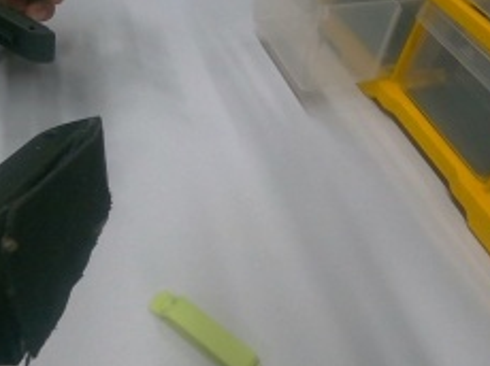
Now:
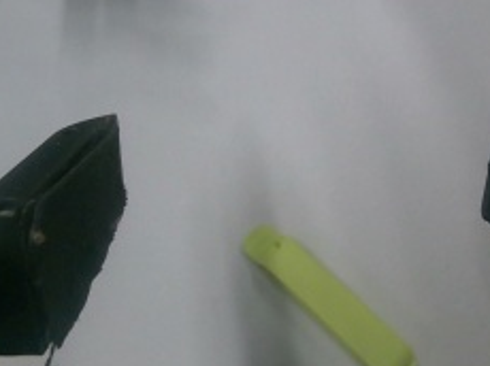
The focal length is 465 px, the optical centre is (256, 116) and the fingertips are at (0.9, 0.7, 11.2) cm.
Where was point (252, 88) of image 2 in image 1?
[153, 197]
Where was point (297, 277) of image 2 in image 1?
[188, 320]
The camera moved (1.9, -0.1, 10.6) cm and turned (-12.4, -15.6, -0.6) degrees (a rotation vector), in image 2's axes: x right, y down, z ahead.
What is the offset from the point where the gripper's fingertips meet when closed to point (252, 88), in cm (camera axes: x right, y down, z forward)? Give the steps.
Match in image 1: (153, 197)
Lens distortion: small
With the camera's turn undone = (153, 197) rotated by (12.4, 15.6, 0.6) degrees = (282, 94)
Parallax in x = 282 - 252 = 30 px
Pixels from centre = 282 - 256 = 26 px
Depth = (focal length * move right - pixels from centre * move ahead) / parallax = (465 * 1.9 - 26 * 10.6) / 30 = (883.5 - 275.6) / 30 = 607.9 / 30 = 20.3 cm
Right of the camera = (x - centre x) * depth / focal length = (252 - 256) * 20.3 / 465 = -0.2 cm
Down from the camera = (y - centre y) * depth / focal length = (88 - 116) * 20.3 / 465 = -1.2 cm
From the fingertips = (right, down, depth) - fingertips = (-0.2, -1.2, 20.3) - (0.9, 0.7, 11.2) = (-1.1, -1.9, 9.1) cm
Between the fingers? no
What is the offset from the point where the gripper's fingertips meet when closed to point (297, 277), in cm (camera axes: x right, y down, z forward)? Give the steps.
Match in image 1: (188, 320)
Lens distortion: small
With the camera's turn undone = (188, 320) rotated by (12.4, 15.6, 0.6) degrees = (315, 208)
Parallax in y = 208 - 277 = -69 px
Pixels from centre = 208 - 116 = 92 px
Depth = (focal length * move down - pixels from centre * move ahead) / parallax = (465 * (-0.1) - 92 * 10.6) / (-69) = (-46.5 - 975.2) / (-69) = -1021.7 / (-69) = 14.8 cm
Right of the camera = (x - centre x) * depth / focal length = (297 - 256) * 14.8 / 465 = 1.3 cm
Down from the camera = (y - centre y) * depth / focal length = (277 - 116) * 14.8 / 465 = 5.1 cm
From the fingertips = (right, down, depth) - fingertips = (1.3, 5.1, 14.8) - (0.9, 0.7, 11.2) = (0.4, 4.4, 3.6) cm
Between the fingers? no
